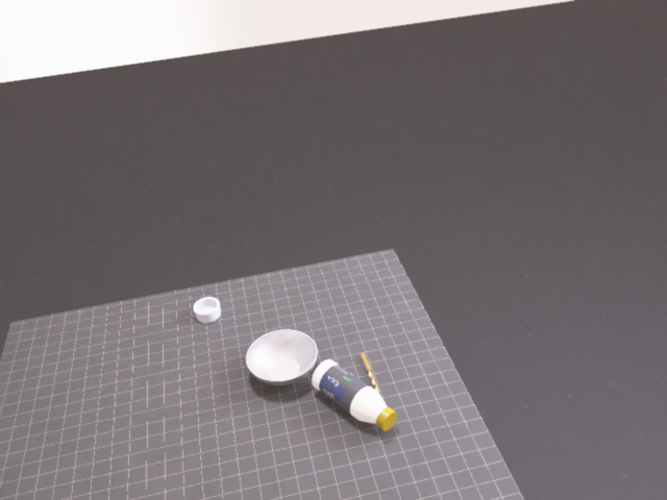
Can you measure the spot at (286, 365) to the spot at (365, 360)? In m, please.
approx. 0.13 meters
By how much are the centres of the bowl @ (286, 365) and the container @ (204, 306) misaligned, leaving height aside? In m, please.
approx. 0.20 meters
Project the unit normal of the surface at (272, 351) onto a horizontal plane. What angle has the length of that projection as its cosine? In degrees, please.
approx. 52 deg
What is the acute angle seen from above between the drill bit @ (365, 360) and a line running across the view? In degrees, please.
approx. 75 deg
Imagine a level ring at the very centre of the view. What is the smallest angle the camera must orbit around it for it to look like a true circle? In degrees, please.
approx. 54 deg
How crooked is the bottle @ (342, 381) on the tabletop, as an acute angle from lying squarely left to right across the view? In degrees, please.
approx. 46 deg
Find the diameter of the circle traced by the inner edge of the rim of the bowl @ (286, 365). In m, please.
approx. 0.11 meters
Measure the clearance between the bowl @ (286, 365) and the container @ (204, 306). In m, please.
approx. 0.13 meters
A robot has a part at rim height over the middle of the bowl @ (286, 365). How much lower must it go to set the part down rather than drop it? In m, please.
approx. 0.03 meters
